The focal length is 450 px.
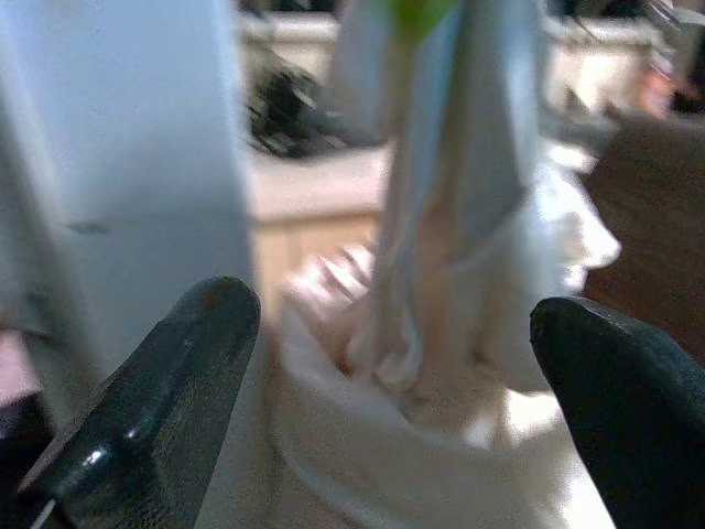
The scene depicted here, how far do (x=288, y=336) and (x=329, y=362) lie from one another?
0.159 feet

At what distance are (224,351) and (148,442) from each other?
2.3cm

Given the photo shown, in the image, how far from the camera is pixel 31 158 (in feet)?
1.017

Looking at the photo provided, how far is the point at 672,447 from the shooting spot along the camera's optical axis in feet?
0.205

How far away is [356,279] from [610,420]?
0.424 metres

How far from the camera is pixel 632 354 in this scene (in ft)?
0.237

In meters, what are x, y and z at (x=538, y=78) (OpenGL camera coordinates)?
(0.103, 0.105, -0.251)

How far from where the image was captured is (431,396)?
34.1cm

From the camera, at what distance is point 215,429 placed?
0.075 m

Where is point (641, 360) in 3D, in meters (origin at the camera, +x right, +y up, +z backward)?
(0.045, -0.015, -0.070)

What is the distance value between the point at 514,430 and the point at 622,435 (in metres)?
0.299

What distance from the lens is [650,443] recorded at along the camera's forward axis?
0.067m

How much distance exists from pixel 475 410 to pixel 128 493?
0.317 meters

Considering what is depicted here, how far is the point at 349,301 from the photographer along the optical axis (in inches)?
17.69

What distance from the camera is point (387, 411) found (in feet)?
1.149

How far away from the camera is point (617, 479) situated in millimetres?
74

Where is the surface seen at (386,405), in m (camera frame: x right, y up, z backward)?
(0.024, -0.111, -0.352)
